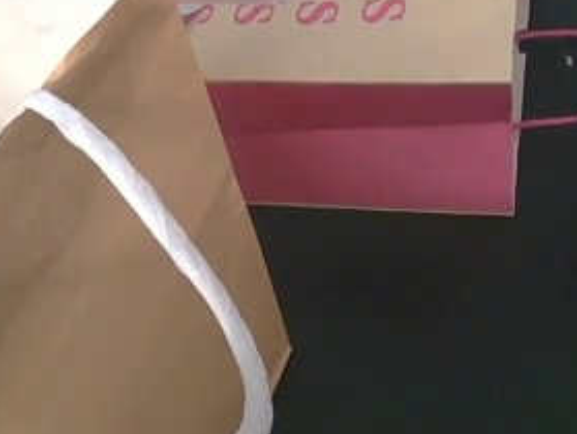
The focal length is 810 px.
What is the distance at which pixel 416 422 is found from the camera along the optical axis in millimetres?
391

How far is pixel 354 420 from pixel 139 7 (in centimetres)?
25.6

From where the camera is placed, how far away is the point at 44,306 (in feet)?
0.66

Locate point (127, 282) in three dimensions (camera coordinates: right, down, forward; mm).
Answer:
(-47, 19, 232)

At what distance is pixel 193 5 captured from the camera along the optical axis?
1.442 ft

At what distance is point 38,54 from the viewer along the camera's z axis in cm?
27.8

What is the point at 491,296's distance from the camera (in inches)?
16.54

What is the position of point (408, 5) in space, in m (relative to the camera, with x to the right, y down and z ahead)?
(0.059, -0.106, 0.402)

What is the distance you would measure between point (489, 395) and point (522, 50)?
23.1cm

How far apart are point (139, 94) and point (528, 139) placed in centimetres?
31.1

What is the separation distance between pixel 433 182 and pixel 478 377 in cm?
10.6

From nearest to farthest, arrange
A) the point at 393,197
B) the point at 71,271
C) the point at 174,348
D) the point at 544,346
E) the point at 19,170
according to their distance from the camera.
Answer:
the point at 19,170
the point at 71,271
the point at 174,348
the point at 544,346
the point at 393,197

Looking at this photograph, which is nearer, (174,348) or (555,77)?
(174,348)

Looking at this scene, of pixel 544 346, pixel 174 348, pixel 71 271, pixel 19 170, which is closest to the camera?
pixel 19 170

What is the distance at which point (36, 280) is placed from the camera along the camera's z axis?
0.19m

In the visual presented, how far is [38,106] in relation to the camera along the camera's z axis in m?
0.17

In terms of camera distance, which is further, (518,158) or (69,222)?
(518,158)

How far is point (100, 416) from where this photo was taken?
9.46 inches

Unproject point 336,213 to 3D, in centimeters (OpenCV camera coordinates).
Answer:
(2.7, -0.2, 47.2)

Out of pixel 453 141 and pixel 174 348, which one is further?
pixel 453 141

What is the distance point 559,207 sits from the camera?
1.449 feet

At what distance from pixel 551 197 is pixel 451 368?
0.373ft

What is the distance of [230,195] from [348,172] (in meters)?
0.17
